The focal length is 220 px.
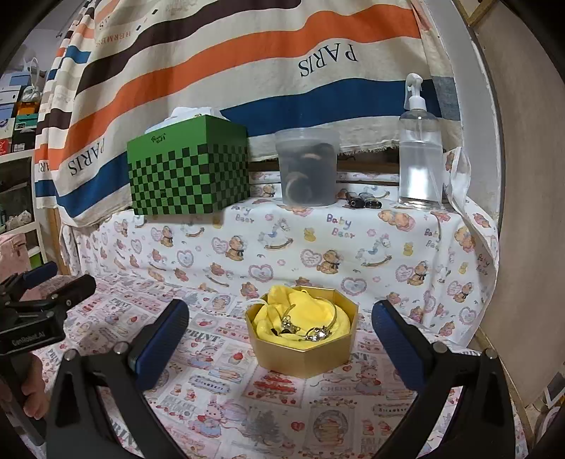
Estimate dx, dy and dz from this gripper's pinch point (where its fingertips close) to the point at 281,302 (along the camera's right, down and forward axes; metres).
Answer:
(0.000, 0.044, 0.135)

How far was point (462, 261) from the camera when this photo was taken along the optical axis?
0.225 metres

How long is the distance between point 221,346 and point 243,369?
0.046m

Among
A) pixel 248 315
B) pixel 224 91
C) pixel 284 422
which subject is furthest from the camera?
pixel 224 91

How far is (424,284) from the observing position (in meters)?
0.256

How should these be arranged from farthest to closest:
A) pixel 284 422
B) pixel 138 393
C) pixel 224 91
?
pixel 224 91, pixel 284 422, pixel 138 393

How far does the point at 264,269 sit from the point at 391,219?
18.3cm

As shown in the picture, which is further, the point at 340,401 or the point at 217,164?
the point at 217,164

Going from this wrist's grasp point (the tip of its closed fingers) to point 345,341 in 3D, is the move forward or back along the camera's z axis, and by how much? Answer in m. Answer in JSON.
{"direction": "forward", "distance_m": 0.052}

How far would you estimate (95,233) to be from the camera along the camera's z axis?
1.309 feet

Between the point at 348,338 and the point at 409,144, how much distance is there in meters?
0.275

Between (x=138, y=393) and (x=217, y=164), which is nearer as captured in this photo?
(x=138, y=393)

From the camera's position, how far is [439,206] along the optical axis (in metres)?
0.251

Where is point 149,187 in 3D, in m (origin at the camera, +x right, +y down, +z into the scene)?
(-0.206, -0.080, 0.287)

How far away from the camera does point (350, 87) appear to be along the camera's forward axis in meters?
0.255

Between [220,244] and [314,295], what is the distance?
15.2 centimetres

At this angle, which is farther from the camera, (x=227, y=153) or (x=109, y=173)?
(x=109, y=173)

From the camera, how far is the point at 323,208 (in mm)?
268

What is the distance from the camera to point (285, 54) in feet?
0.916

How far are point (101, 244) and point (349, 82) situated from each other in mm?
611

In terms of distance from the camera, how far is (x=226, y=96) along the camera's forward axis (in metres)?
0.322

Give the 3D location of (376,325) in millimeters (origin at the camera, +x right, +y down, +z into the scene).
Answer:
(49, 45, 97)

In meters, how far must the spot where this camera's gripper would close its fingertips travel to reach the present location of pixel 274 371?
0.117

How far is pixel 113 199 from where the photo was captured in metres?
0.354

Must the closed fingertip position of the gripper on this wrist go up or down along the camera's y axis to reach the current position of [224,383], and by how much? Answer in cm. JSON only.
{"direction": "down", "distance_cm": 10.5}

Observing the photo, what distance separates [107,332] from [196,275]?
18.3 centimetres

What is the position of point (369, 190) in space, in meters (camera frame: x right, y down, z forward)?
(0.149, -0.081, 0.337)
